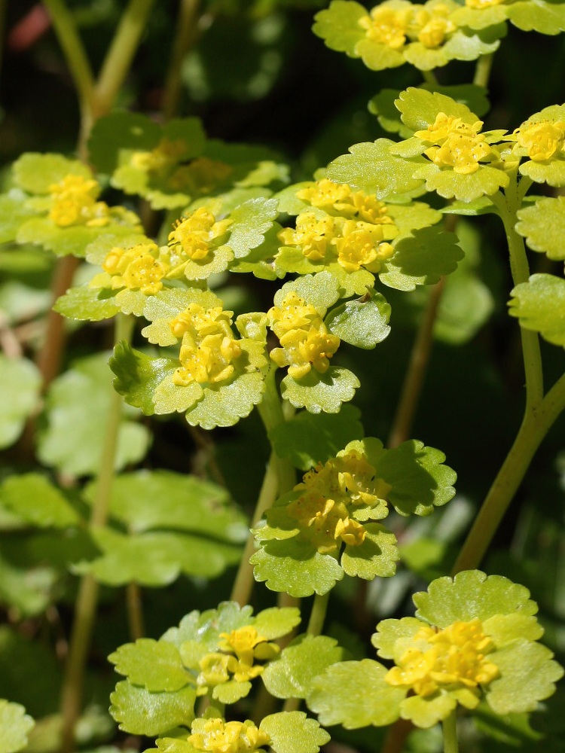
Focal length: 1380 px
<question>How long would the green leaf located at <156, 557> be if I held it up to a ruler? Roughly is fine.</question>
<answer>Roughly 27 mm at its longest.</answer>
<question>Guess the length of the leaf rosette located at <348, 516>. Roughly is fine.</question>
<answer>close to 28 mm</answer>
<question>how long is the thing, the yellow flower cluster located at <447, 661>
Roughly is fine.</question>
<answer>Roughly 13 mm at its longest.</answer>
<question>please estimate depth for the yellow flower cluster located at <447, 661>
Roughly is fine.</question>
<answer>Somewhere near 160 mm.</answer>
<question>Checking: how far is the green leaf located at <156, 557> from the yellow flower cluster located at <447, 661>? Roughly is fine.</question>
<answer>Roughly 82 mm in a straight line.</answer>
